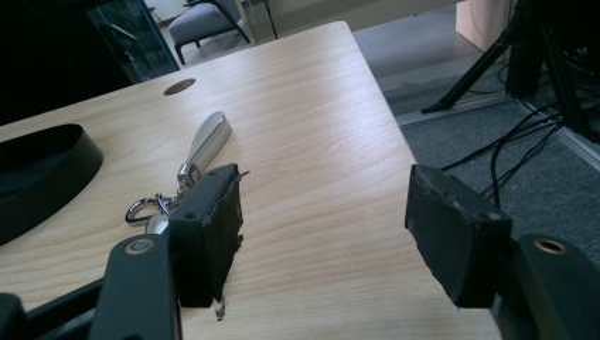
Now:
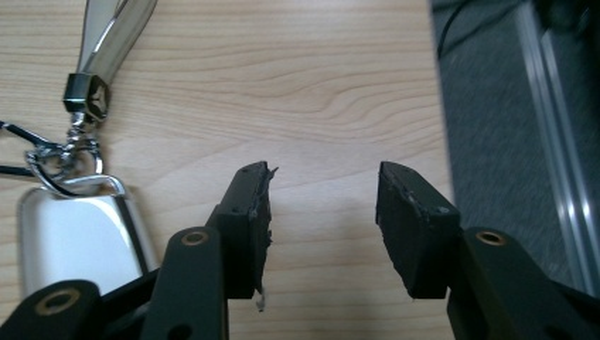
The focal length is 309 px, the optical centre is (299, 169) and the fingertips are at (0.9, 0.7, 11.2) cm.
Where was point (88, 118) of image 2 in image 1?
[188, 184]
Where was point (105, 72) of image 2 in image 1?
[200, 164]
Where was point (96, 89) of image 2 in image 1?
[194, 170]
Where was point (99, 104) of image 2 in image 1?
[194, 178]
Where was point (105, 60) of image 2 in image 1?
[201, 157]
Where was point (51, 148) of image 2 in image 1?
[167, 202]
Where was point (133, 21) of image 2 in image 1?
[218, 141]
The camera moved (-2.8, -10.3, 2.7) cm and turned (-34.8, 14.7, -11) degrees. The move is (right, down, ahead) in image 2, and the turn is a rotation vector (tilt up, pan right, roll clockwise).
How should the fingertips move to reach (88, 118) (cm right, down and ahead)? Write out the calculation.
Match in image 1: (188, 184)
Lens distortion: small
Corrected for the turn = (188, 184) rotated by (34.8, -14.7, 11) degrees = (67, -84)
Parallax in y = -84 - 118 = -202 px
Pixels from centre = -84 - 169 = -253 px
Depth = (focal length * move down - pixels from centre * move ahead) / parallax = (309 * (-10.3) - (-253) * 2.7) / (-202) = (-3182.7 - (-683.1)) / (-202) = -2499.6 / (-202) = 12.4 cm
Right of the camera = (x - centre x) * depth / focal length = (88 - 299) * 12.4 / 309 = -8.5 cm
Down from the camera = (y - centre y) * depth / focal length = (118 - 169) * 12.4 / 309 = -2.0 cm
Offset = (right, down, depth) - fingertips = (-8.5, -2.0, 12.4) - (0.9, 0.7, 11.2) = (-9.4, -2.7, 1.2) cm
If I closed now, would that point be between the fingertips? no
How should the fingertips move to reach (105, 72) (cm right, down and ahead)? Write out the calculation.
Match in image 1: (200, 164)
Lens distortion: small
Corrected for the turn = (200, 164) rotated by (34.8, -14.7, 11) degrees = (83, -114)
Parallax in y = -114 - 72 = -186 px
Pixels from centre = -114 - 169 = -283 px
Depth = (focal length * move down - pixels from centre * move ahead) / parallax = (309 * (-10.3) - (-283) * 2.7) / (-186) = (-3182.7 - (-764.1)) / (-186) = -2418.6 / (-186) = 13.0 cm
Right of the camera = (x - centre x) * depth / focal length = (105 - 299) * 13.0 / 309 = -8.2 cm
Down from the camera = (y - centre y) * depth / focal length = (72 - 169) * 13.0 / 309 = -4.1 cm
Offset = (right, down, depth) - fingertips = (-8.2, -4.1, 13.0) - (0.9, 0.7, 11.2) = (-9.1, -4.8, 1.8) cm
If I closed now, would that point be between the fingertips? no
